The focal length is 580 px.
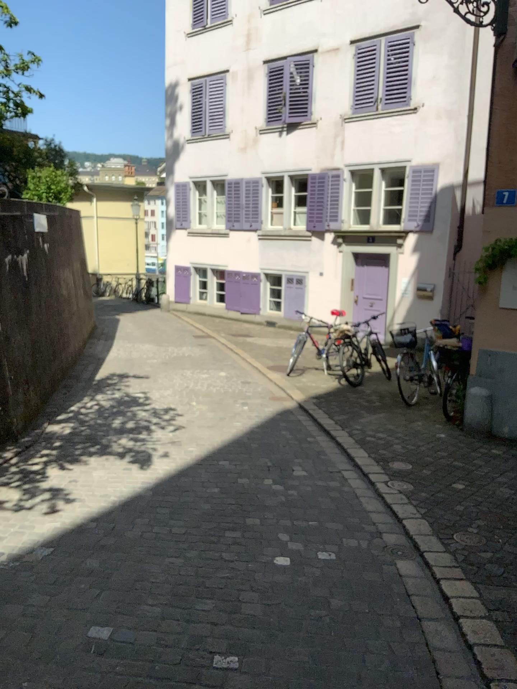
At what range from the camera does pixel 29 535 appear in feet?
10.9

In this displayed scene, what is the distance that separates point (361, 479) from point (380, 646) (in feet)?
7.24

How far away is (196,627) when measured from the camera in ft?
8.21

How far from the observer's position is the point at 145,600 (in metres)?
2.69

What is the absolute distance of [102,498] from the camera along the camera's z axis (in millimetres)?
3990

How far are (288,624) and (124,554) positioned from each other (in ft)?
3.42

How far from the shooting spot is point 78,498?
3975mm

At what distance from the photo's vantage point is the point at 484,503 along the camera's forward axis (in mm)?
4145

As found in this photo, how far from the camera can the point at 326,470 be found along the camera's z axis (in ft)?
15.8

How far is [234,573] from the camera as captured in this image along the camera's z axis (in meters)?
3.00

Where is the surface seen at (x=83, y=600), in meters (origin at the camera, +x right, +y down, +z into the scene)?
(-0.81, 1.19, 2.66)

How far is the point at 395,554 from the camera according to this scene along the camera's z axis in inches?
131

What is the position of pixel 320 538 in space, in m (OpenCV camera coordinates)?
(0.37, 1.19, 3.51)

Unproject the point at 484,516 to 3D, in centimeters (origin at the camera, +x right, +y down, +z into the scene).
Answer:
(153, 118, 390)
